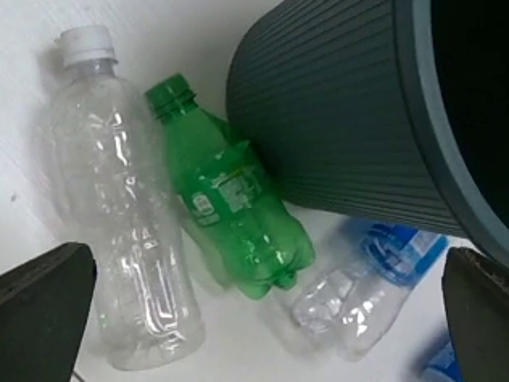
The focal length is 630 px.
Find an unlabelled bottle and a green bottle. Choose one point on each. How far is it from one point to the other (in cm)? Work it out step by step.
Unlabelled bottle: pixel (123, 231), depth ≈ 37.6 cm
Green bottle: pixel (223, 207), depth ≈ 40.4 cm
Difference in the image plane ≈ 5.8 cm
Depth difference = 40.4 − 37.6 = 2.8 cm
Straight-line distance = √(difference in the image plane² + depth difference²) = √(5.8² + 2.8²) = 6.4 cm
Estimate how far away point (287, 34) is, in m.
0.37
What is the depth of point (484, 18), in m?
0.44
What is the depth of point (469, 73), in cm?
46.1
